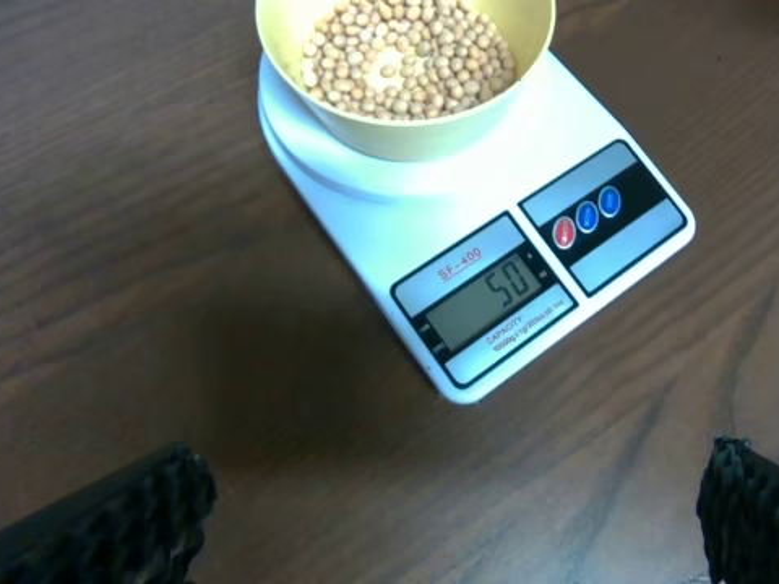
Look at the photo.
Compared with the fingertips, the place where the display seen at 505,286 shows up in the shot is higher.
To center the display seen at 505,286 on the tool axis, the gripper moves 2 cm right and 3 cm down.
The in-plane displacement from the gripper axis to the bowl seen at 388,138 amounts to 3 cm left and 3 cm up.
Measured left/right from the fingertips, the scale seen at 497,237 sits 2 cm right.
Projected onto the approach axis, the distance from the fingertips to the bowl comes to 15 cm.
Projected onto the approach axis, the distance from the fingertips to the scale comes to 16 cm.
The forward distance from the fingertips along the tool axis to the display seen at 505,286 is 15 cm.
